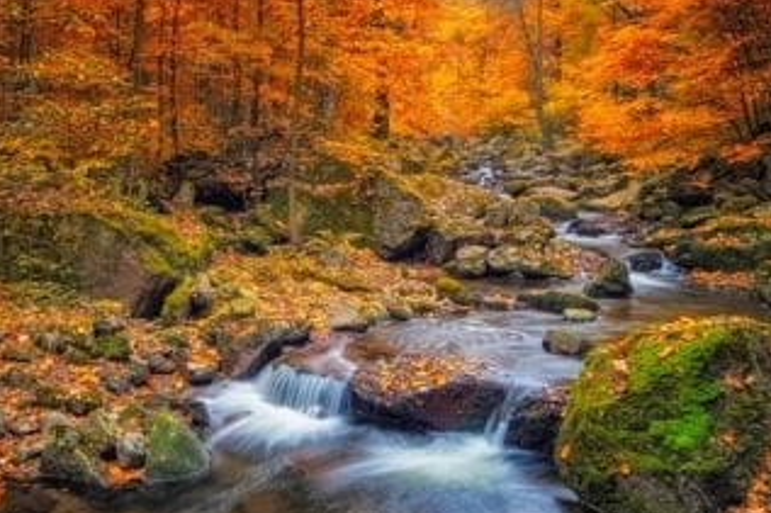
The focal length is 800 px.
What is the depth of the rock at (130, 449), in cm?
744.9
